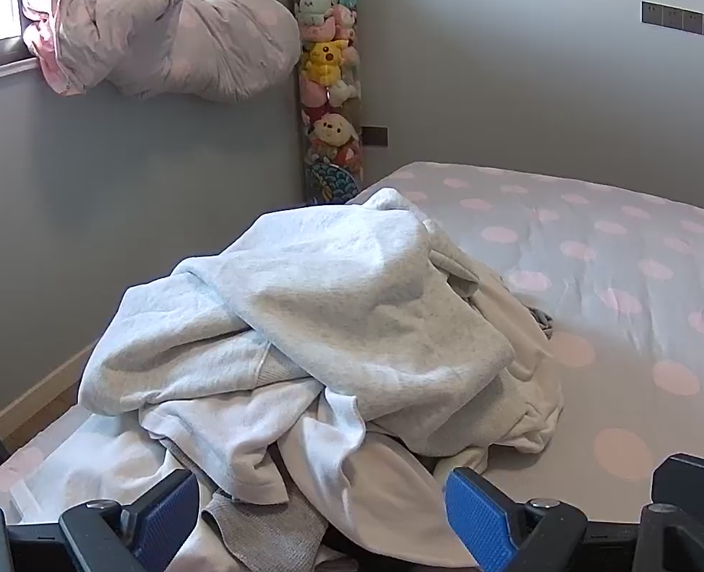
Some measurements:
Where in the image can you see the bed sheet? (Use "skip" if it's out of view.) (684, 300)
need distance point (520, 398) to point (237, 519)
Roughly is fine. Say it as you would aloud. three hundred four millimetres
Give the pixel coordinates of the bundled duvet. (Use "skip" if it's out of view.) (163, 40)
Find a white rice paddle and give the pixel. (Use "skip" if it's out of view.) skip
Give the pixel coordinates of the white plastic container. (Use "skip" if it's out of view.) skip
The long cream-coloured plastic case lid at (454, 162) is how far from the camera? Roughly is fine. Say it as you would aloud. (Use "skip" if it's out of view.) skip
